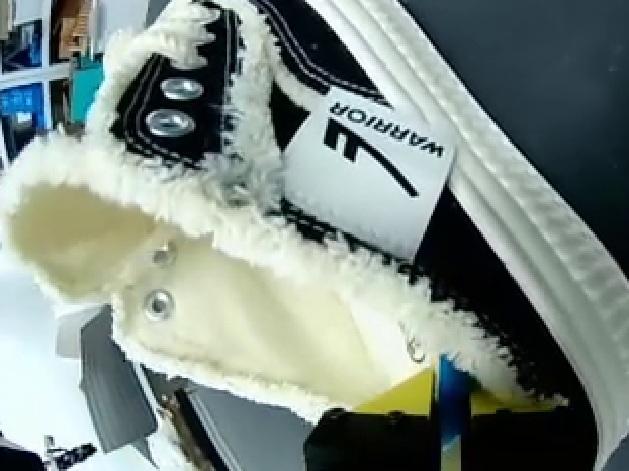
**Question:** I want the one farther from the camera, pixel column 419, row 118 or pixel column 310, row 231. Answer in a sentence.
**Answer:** Given pixel column 419, row 118 and pixel column 310, row 231, the farther one from the lens is pixel column 419, row 118.

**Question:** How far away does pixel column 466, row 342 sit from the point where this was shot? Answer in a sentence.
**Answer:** The distance between the lens and pixel column 466, row 342 is 70 mm.

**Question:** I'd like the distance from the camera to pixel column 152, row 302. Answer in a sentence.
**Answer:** In this image, the depth of pixel column 152, row 302 is roughly 134 mm.

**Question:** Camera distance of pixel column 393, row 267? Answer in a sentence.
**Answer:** The camera sees pixel column 393, row 267 at a depth of 75 mm.

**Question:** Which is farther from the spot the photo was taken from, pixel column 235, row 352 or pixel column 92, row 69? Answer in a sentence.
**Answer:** Between pixel column 235, row 352 and pixel column 92, row 69, the more distant from the lens is pixel column 92, row 69.

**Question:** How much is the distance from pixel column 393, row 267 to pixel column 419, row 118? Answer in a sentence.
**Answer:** The vector from pixel column 393, row 267 to pixel column 419, row 118 has a length of 43 mm.

